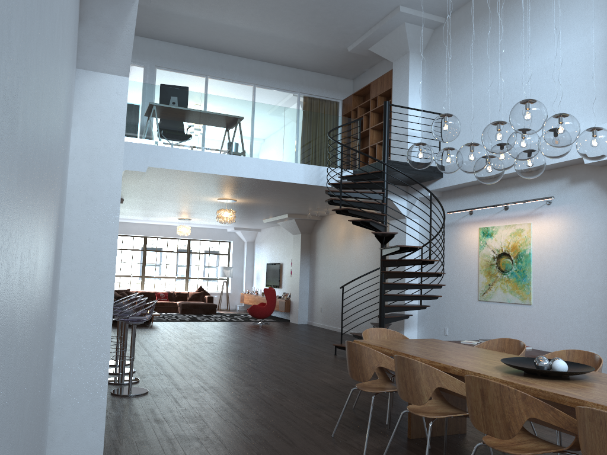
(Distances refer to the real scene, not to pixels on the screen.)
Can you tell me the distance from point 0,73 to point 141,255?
19141mm

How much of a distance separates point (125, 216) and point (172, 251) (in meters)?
3.22

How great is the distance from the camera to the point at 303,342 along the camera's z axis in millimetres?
10707

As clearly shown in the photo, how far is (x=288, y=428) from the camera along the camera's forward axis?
4.70 metres

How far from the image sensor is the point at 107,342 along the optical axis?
10.1 ft

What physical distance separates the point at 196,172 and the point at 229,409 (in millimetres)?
4495

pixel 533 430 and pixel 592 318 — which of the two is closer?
pixel 533 430

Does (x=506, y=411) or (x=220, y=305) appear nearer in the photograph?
(x=506, y=411)

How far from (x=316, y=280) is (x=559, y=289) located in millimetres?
7985

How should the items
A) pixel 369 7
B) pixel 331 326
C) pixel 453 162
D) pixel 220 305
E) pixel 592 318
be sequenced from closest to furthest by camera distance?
pixel 453 162, pixel 592 318, pixel 369 7, pixel 331 326, pixel 220 305

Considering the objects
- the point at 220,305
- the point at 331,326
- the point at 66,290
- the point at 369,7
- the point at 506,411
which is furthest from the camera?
the point at 220,305

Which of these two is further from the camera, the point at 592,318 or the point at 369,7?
the point at 369,7

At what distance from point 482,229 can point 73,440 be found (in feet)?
23.6

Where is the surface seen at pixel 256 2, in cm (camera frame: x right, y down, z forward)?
(-87, -415, 967)

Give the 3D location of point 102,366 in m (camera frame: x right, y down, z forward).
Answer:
(-1.17, 0.81, 3.07)

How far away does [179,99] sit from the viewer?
8.65 metres

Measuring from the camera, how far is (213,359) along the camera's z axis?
326 inches

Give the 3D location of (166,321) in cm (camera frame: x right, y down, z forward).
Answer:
(-363, 251, 1398)

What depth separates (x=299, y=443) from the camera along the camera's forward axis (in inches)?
169

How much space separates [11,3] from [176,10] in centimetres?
1056

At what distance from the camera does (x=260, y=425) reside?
4.74m

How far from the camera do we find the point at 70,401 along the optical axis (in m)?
2.99

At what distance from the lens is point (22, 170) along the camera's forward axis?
2.48 feet
